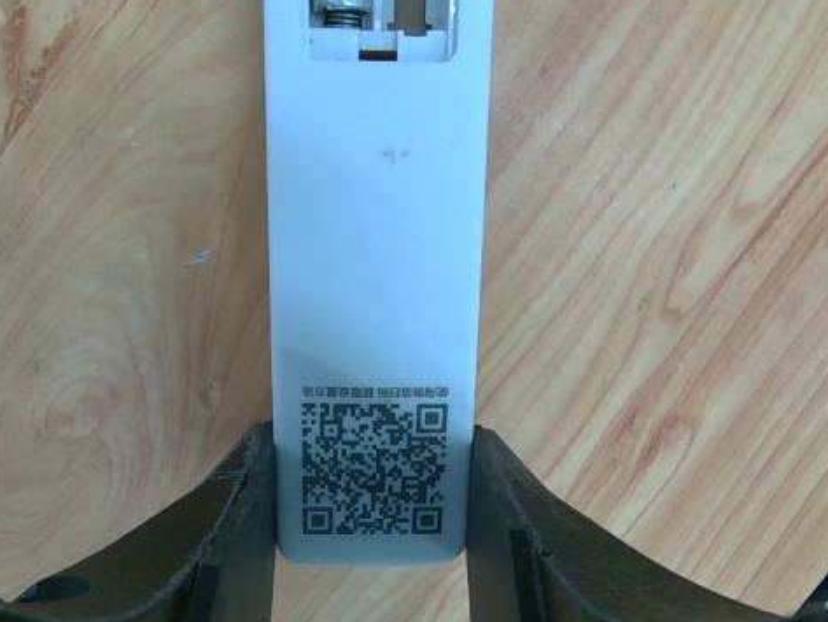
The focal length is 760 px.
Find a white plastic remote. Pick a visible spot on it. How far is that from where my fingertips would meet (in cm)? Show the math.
Where the fingertips would meet: pixel (375, 443), depth ≈ 14.9 cm
White plastic remote: pixel (377, 242), depth ≈ 12.3 cm
Ahead = object depth - fingertip depth = 12.3 - 14.9 = -2.6 cm
Right of the fingertips ≈ 0.0 cm
Down from the fingertips ≈ -3.6 cm
Distance = sqrt(ahead^2 + right^2 + down^2) = sqrt((-2.6)^2 + 0.0^2 + (-3.6)^2) = 4.4 cm
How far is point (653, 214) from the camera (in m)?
0.15
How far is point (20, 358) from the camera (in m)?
0.14
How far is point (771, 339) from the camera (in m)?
0.16
